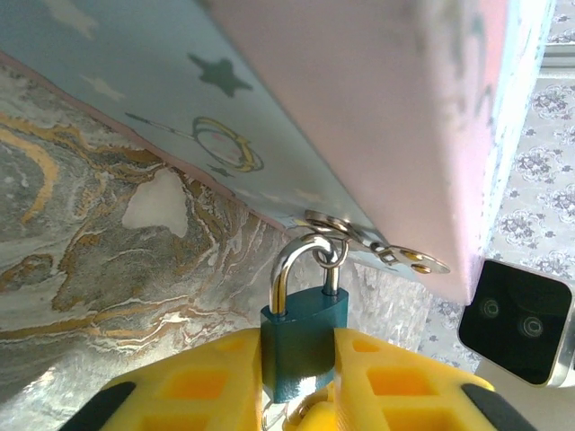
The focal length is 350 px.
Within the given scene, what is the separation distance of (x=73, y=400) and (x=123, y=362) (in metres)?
0.014

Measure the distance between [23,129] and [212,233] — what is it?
59 millimetres

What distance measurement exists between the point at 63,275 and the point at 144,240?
0.021 metres

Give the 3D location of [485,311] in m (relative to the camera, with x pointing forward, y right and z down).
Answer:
(0.152, 0.084, 0.041)

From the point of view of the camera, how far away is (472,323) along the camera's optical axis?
15.6 centimetres

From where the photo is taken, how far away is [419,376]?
0.220 ft

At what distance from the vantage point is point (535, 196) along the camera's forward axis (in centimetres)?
60.5

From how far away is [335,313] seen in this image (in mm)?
90

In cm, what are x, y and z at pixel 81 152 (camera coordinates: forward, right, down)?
(7.5, -4.5, -1.4)

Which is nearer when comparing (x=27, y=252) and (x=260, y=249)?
(x=27, y=252)

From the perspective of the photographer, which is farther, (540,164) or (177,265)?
(540,164)

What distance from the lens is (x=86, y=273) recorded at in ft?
0.271

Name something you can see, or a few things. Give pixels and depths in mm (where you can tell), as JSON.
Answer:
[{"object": "padlock", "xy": [301, 333], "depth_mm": 85}, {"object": "small metal hasp", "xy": [395, 256]}]

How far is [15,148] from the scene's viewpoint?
0.065m

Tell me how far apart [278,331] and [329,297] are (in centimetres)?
1.8

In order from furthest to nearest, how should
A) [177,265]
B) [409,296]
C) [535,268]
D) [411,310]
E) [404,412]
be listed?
[535,268] > [411,310] > [409,296] > [177,265] > [404,412]

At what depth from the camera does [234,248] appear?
126 mm

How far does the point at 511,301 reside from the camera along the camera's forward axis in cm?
14.5
